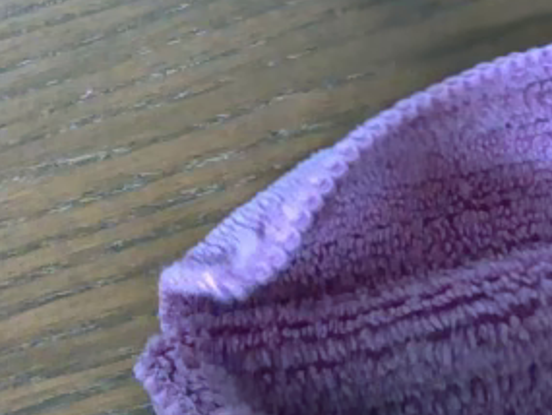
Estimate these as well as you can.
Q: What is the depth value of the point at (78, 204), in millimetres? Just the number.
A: 124
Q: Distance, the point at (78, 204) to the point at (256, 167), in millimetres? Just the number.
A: 34
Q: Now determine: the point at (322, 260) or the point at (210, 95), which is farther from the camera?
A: point at (210, 95)
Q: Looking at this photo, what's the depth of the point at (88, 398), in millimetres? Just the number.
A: 113
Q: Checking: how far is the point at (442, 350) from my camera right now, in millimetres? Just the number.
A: 93
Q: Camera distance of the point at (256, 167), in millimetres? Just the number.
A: 117
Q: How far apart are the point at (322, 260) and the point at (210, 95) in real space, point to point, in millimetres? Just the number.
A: 42
